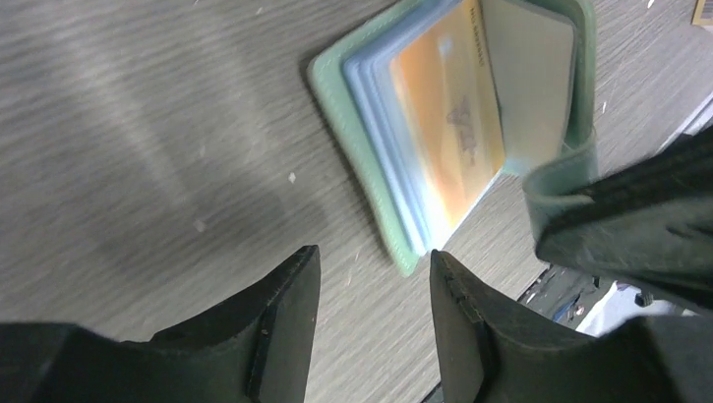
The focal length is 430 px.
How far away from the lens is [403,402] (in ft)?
0.788

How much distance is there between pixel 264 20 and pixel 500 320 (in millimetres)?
107

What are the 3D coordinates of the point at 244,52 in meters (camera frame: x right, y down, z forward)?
(-0.033, -0.044, 0.128)

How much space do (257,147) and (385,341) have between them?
123 millimetres

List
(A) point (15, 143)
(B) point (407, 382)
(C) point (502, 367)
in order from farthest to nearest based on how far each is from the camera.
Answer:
(B) point (407, 382), (A) point (15, 143), (C) point (502, 367)

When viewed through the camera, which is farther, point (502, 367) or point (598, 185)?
point (598, 185)

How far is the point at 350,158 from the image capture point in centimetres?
16.1

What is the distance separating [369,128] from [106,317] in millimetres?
102

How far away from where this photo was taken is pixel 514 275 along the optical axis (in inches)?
11.09

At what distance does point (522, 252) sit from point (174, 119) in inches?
9.17

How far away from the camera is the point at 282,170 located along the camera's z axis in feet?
0.484

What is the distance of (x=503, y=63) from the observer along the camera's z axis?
18.3 cm

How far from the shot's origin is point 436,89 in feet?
0.553

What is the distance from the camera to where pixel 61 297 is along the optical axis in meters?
0.117

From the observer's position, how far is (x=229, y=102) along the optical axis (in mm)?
130

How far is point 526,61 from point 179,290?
0.158 meters

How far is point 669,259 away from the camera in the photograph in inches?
4.45

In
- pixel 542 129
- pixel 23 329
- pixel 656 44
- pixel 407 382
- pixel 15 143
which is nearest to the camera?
pixel 23 329

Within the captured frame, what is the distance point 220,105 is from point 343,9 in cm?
5.4

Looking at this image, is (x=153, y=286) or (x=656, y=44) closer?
(x=153, y=286)

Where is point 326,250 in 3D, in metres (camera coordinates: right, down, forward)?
(-0.012, 0.019, 0.171)

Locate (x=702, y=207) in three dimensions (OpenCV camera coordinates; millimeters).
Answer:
(86, 2, 99)

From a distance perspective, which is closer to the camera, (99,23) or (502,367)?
(502,367)
